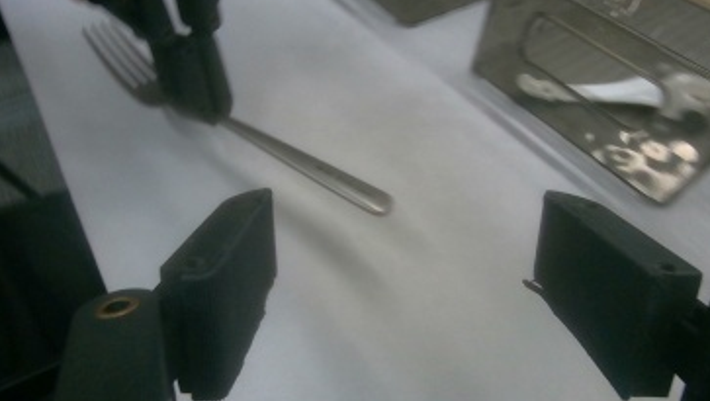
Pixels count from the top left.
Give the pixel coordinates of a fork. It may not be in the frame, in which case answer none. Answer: column 296, row 163
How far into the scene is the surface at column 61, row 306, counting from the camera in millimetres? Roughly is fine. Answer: 227 mm.
